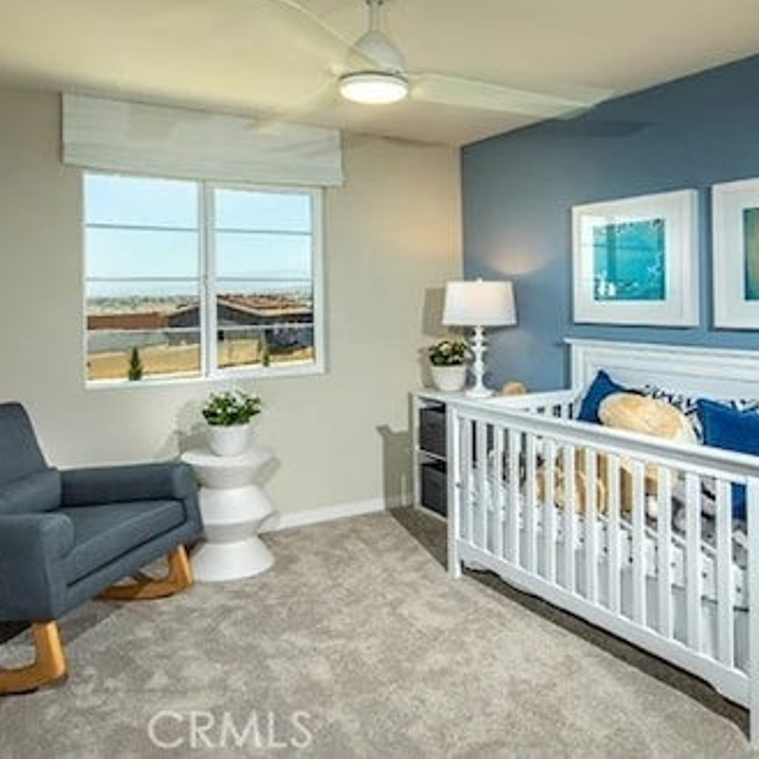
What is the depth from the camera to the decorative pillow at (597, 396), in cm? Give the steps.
Edge pixels: (612, 378), (578, 420)
Physical span across the line of sight ≈ 26.0 cm
Apparent span = √((612 − 578)² + (420 − 378)²) = 54 px
Focal length ≈ 760 px
Distance = focal length × physical span / apparent span = 760 × 26.0 / 54 = 365.9 cm
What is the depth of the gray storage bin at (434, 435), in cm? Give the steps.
Edge pixels: (435, 407), (435, 455)
Physical span across the line of sight ≈ 27.5 cm
Apparent span = 455 − 407 = 48 px
Distance = focal length × physical span / apparent span = 760 × 27.5 / 48 = 435.4 cm
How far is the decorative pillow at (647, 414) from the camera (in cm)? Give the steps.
Edge pixels: (597, 409), (695, 431)
Physical span across the line of sight ≈ 39.1 cm
Apparent span = √((695 − 597)² + (431 − 409)²) = 100 px
Distance = focal length × physical span / apparent span = 760 × 39.1 / 100 = 297.2 cm
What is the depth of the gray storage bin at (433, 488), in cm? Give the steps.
Edge pixels: (439, 461), (438, 514)
Physical span across the line of sight ≈ 31.2 cm
Apparent span = √((439 − 438)² + (514 − 461)²) = 53 px
Distance = focal length × physical span / apparent span = 760 × 31.2 / 53 = 447.4 cm
